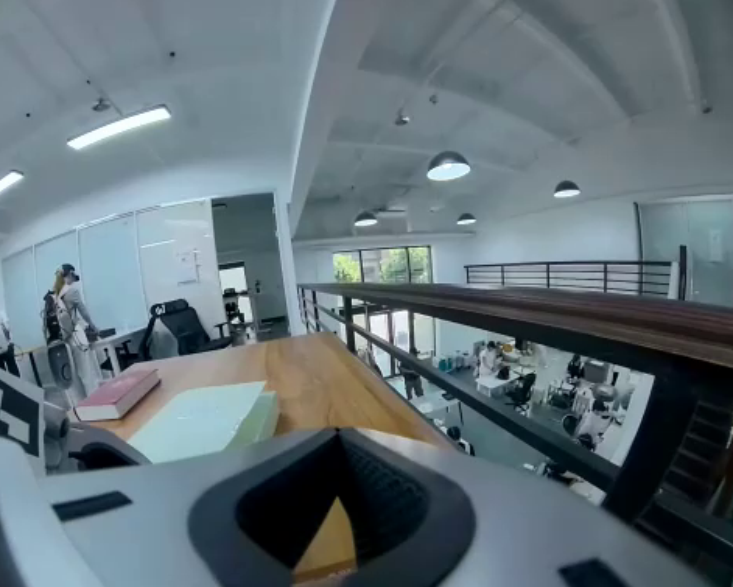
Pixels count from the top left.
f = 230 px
dist pixel [131, 276] to pixel [478, 296] (m): 3.81
farther one between pixel [187, 385] and pixel [164, 271]: pixel [164, 271]
distance from pixel [187, 385] to pixel [539, 203] (m): 6.88
depth difference (pixel [539, 203] farther than pixel [478, 296]) (m): 4.51
pixel [131, 276] depth value (m): 2.25
pixel [181, 315] z-depth (m): 2.37
range to pixel [273, 285] (m): 5.46
